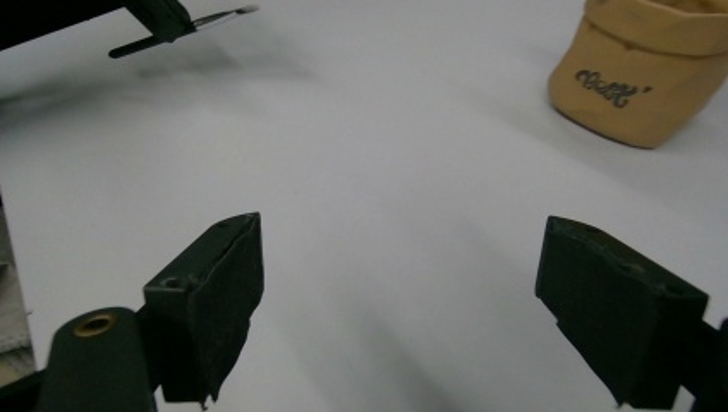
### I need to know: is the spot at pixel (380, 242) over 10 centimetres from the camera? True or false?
true

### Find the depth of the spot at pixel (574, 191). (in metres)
0.203

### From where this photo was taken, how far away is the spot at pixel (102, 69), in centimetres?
37.6

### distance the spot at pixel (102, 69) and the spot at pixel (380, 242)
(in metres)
0.363

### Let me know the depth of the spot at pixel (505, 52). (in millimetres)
299

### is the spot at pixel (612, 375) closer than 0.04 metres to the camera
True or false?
false

